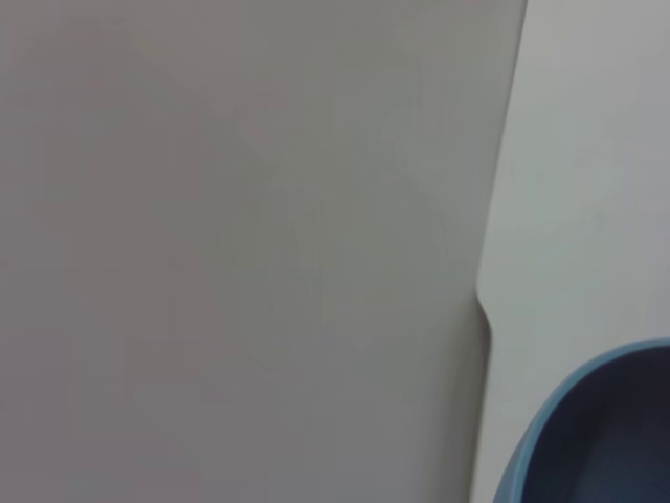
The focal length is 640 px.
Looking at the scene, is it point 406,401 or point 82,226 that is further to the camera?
point 406,401

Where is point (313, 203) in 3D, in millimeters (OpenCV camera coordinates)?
(-9, -33, 413)

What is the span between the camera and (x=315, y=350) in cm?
39.3

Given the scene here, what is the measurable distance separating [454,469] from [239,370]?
187 millimetres

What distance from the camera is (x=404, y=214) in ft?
1.541

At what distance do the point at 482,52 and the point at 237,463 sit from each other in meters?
0.419

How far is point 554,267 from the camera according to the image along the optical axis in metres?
0.454

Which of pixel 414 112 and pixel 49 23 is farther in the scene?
pixel 414 112

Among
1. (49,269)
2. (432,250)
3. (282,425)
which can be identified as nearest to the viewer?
(49,269)

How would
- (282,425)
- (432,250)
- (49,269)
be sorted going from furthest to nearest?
(432,250)
(282,425)
(49,269)

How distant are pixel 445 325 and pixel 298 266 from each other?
13.9 centimetres

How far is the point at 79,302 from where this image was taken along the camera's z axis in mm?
307

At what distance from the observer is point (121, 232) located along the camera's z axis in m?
0.327

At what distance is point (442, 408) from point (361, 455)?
0.270 ft

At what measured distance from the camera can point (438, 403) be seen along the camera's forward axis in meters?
0.452

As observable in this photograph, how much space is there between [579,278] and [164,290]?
27.3 cm

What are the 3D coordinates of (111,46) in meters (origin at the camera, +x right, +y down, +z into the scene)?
(-0.114, -0.109, 0.338)

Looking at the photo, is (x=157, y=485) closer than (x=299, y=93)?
Yes

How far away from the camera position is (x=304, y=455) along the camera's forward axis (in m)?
0.373

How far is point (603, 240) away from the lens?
0.433 metres

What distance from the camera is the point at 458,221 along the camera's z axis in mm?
508

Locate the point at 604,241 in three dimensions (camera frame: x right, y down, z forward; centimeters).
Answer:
(18.6, -0.9, 43.2)

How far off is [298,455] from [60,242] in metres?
0.177
